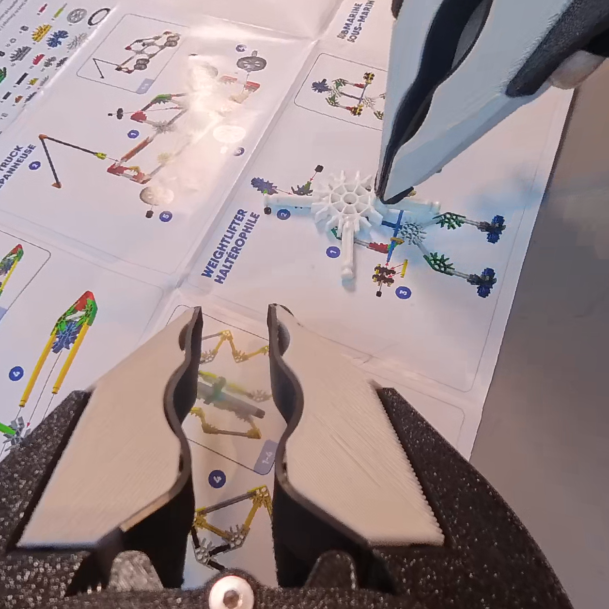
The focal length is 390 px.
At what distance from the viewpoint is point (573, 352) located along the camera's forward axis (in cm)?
18.4

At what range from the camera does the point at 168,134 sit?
9.08 inches

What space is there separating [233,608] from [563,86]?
0.180 metres

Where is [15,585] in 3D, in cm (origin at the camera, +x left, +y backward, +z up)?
(4.2, -4.6, -4.1)

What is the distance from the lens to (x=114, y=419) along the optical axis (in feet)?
0.256

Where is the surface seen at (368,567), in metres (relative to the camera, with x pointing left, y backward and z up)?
(-0.010, -0.061, -0.043)

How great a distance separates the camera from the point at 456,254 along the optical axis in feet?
0.670

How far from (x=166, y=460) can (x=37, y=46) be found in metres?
0.318

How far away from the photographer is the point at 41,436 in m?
0.071

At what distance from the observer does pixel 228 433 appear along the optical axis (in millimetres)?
153

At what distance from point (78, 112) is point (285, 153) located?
13.0cm

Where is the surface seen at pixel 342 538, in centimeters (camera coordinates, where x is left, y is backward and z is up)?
(-0.6, -6.2, -4.0)

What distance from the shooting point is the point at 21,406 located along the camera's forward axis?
14.9cm

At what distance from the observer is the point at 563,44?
134 millimetres

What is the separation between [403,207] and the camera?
0.709 feet
